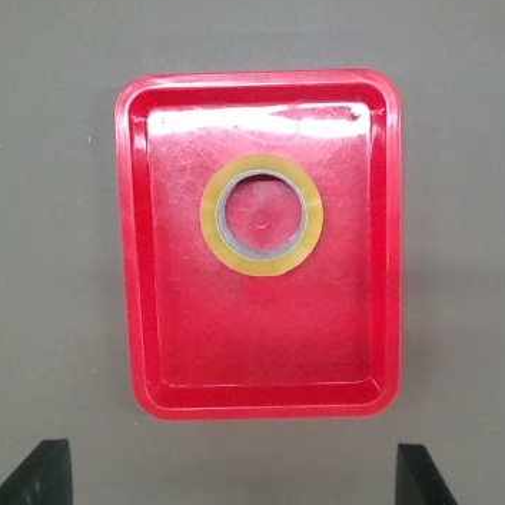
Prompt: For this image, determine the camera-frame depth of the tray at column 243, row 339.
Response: about 57.1 centimetres

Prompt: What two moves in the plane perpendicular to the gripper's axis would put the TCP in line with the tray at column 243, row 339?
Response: left: 1.8 centimetres and down: 7.4 centimetres

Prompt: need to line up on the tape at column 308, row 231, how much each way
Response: right: 4.4 centimetres and up: 4.2 centimetres

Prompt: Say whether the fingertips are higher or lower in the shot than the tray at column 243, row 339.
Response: lower

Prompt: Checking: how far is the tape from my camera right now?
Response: about 50.4 centimetres

